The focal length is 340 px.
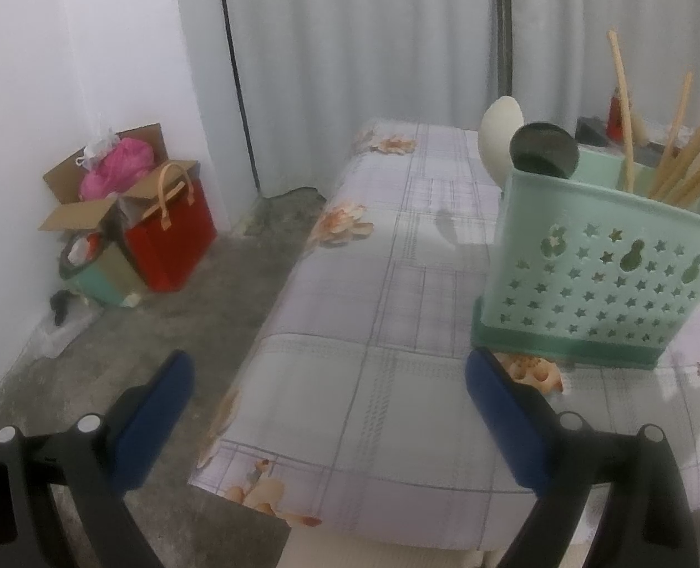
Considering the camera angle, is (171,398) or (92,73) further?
(92,73)

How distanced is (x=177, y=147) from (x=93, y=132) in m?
0.440

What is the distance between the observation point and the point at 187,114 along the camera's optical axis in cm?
91.5

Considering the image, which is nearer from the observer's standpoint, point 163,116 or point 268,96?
point 163,116

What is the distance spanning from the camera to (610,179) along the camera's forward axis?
0.699 feet

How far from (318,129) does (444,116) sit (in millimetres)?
478

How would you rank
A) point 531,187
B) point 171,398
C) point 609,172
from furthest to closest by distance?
1. point 609,172
2. point 531,187
3. point 171,398

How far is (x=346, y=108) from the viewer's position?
111.4 cm

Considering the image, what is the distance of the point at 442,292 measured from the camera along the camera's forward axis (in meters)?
0.282

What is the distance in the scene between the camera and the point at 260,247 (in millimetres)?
1162

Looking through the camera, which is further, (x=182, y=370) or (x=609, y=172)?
(x=609, y=172)

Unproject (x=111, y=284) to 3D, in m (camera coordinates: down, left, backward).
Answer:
(0.013, 0.747, -0.880)

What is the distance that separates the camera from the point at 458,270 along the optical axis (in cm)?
29.9

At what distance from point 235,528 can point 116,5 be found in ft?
4.899

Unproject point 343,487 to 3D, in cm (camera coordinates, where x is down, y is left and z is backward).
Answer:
(11.8, 0.2, -17.2)

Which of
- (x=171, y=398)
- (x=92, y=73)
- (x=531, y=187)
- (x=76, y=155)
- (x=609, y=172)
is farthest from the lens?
(x=76, y=155)

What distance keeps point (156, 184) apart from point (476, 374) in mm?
1018

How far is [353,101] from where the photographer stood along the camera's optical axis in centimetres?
109.0

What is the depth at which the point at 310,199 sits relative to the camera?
138.5 centimetres

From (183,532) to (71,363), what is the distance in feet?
2.181

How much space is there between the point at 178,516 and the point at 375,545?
24.24 inches

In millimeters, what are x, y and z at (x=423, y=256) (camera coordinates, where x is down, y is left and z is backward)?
(-26, -70, -319)

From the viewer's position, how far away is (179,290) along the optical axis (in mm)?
1014
